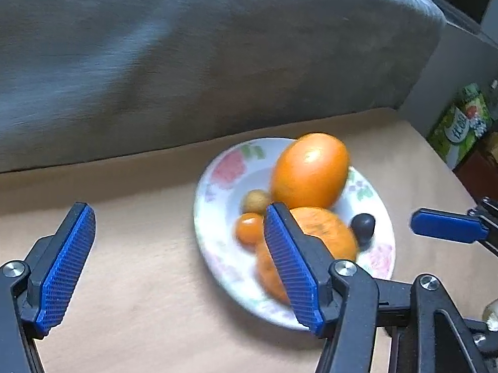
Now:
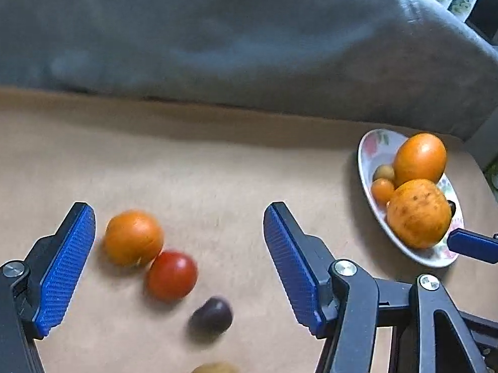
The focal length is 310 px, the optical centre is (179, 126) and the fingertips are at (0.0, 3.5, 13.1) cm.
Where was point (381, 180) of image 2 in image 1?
[246, 216]
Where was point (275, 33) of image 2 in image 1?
[22, 77]
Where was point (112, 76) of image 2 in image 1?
out of view
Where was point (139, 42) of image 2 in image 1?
out of view
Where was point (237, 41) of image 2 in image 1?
out of view
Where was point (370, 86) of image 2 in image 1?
[206, 96]
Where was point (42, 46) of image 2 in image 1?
out of view
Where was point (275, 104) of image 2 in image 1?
[65, 156]
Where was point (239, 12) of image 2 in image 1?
out of view
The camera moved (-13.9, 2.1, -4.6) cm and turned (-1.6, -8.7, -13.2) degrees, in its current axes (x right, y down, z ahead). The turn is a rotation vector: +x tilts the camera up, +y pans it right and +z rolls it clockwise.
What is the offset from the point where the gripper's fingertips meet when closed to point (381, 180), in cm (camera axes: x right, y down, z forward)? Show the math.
Same point in image 1: (246, 216)
Lens distortion: too large to triangulate
Depth ≈ 26.6 cm
Right of the camera ≈ 20.8 cm
Down from the camera ≈ 5.5 cm
From the fingertips = (right, down, depth) - fingertips = (20.8, 5.5, 26.6) - (0.0, 3.5, 13.1) = (20.8, 2.0, 13.5) cm
Would closing now pinch that exact spot? no
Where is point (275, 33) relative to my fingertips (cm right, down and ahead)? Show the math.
Same point in image 1: (22, 77)
Lens distortion: too large to triangulate
Depth ≈ 23.4 cm
Right of the camera ≈ 7.8 cm
Down from the camera ≈ -7.5 cm
From the fingertips = (right, down, depth) - fingertips = (7.8, -7.5, 23.4) - (0.0, 3.5, 13.1) = (7.8, -11.0, 10.3) cm
Would closing now pinch that exact spot? no
